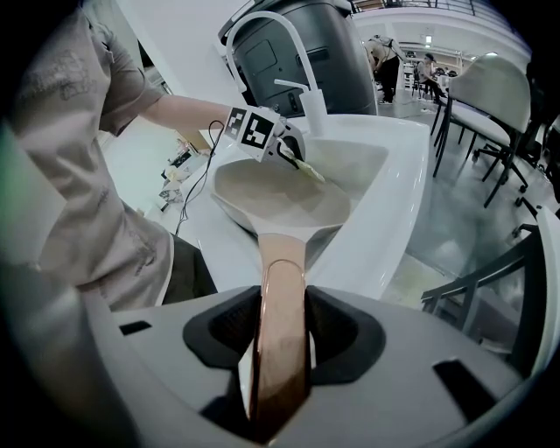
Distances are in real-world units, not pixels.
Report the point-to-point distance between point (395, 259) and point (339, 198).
25.1 cm
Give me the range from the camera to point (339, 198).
31.8 cm
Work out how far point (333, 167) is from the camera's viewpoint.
31.8 cm
